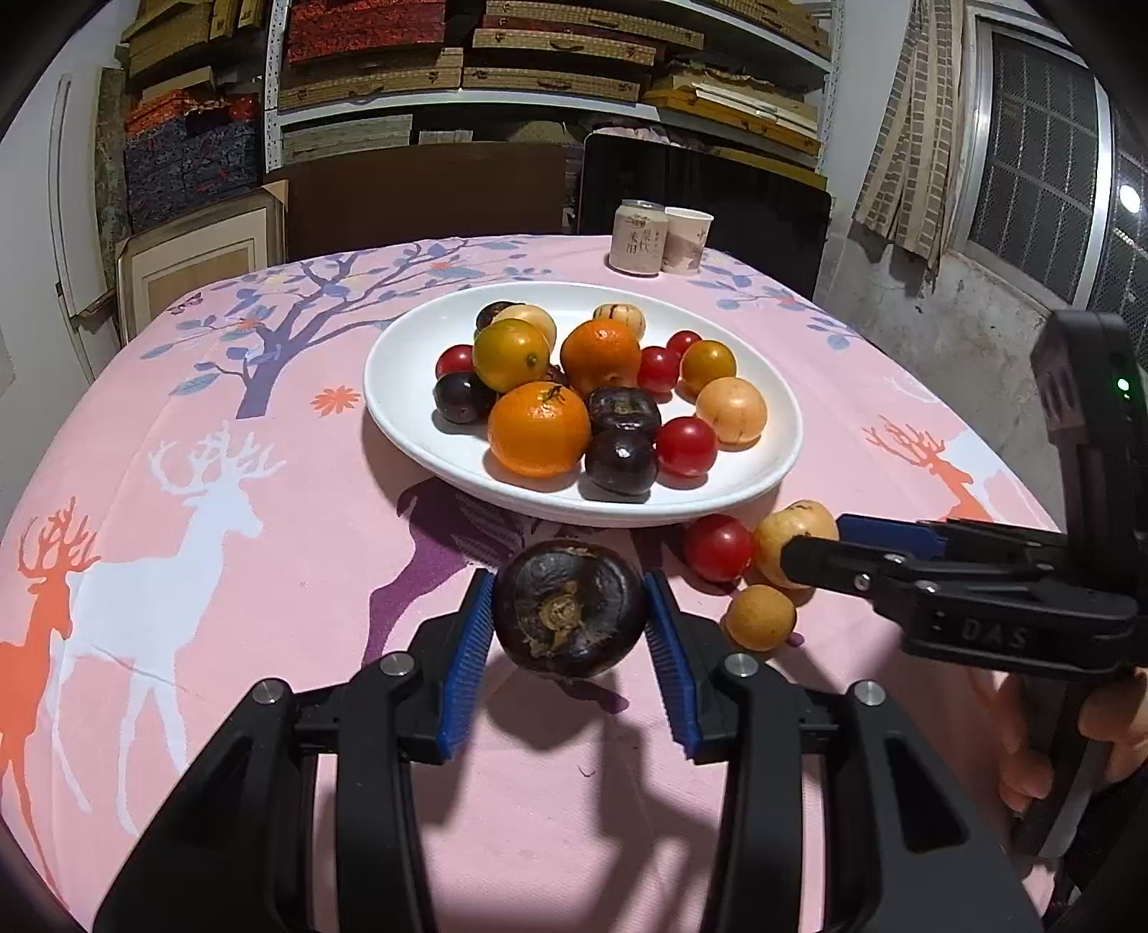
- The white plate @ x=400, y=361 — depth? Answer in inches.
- 9.7 inches
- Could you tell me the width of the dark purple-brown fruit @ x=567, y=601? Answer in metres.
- 0.039 metres
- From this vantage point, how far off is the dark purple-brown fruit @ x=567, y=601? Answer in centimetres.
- 10.5 centimetres
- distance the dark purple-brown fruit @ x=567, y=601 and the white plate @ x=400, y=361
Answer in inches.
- 7.8 inches
